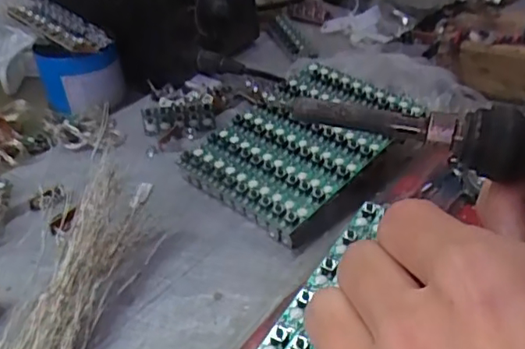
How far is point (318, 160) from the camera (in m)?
0.347
